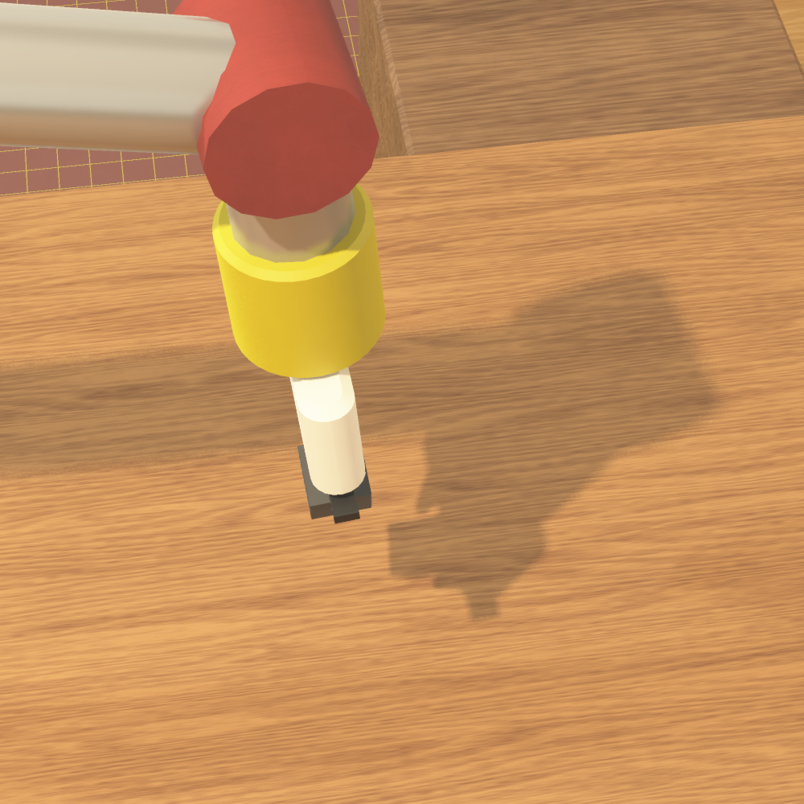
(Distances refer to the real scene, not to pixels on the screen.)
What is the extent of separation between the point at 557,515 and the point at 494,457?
5.2 centimetres

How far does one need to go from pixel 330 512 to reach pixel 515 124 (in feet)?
1.646

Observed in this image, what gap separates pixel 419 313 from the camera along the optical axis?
124.2 centimetres

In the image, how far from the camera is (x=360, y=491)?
0.991 meters

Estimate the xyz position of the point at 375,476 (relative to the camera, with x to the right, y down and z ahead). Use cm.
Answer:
(-1.5, 4.1, 116.3)

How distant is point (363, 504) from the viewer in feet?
3.308

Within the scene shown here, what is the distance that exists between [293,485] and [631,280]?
249 millimetres

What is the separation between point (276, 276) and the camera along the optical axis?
2.791 ft

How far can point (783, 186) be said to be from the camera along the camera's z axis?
131.3 centimetres

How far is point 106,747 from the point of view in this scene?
3.450 feet

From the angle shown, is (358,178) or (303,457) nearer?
(358,178)

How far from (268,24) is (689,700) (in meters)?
0.449

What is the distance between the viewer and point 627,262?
4.167 feet

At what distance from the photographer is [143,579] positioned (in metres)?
1.118

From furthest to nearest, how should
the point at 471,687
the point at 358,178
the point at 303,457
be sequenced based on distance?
the point at 471,687
the point at 303,457
the point at 358,178

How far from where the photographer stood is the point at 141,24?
778 mm

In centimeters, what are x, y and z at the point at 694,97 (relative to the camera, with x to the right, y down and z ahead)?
(20.0, -20.8, 145.6)

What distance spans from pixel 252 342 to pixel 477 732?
0.271 meters

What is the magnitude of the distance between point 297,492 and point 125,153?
47.22 inches

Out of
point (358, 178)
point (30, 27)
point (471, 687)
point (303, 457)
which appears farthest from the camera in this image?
point (471, 687)

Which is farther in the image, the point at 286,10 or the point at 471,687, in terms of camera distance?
the point at 471,687

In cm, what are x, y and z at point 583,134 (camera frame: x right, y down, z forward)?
(12.2, -18.0, 143.1)

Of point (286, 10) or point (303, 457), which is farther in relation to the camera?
point (303, 457)
